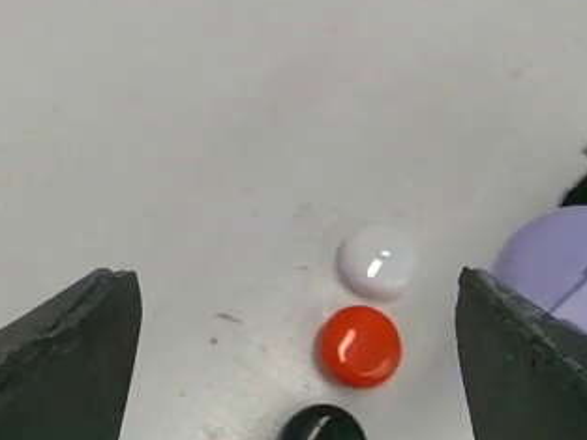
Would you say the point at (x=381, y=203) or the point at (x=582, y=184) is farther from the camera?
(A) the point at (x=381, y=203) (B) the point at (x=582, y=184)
(A)
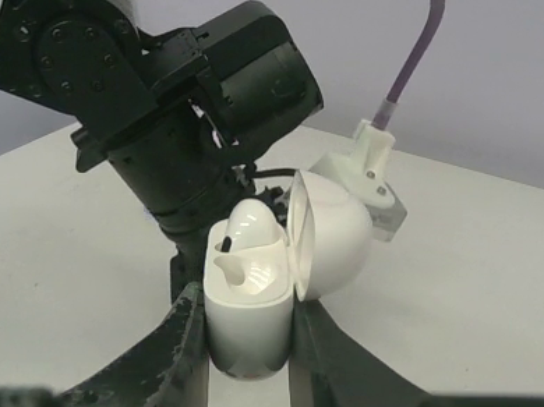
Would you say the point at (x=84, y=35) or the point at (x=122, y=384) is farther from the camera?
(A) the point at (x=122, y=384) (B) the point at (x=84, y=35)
(B)
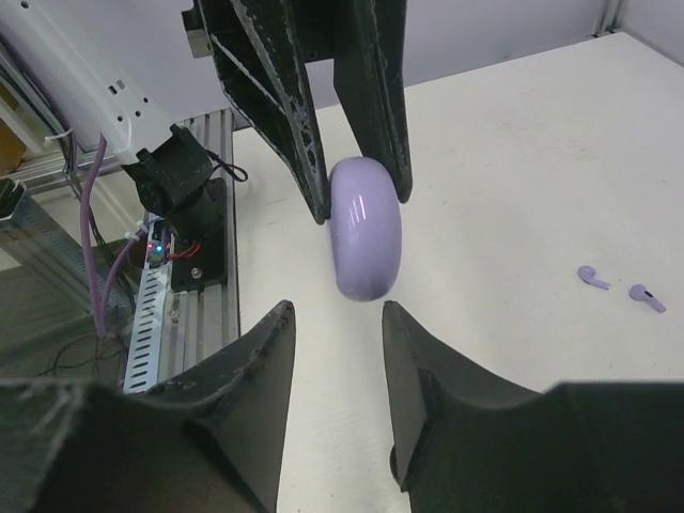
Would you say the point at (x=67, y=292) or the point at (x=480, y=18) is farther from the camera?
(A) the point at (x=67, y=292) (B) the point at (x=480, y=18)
(A)
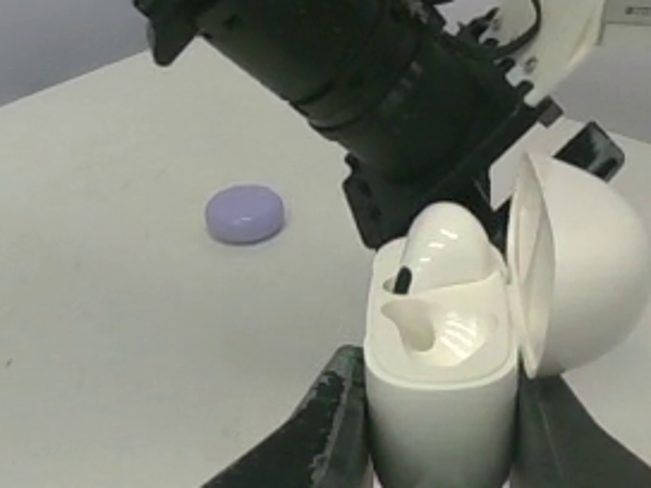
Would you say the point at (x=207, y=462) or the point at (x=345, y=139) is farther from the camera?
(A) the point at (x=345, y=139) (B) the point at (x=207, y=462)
(B)
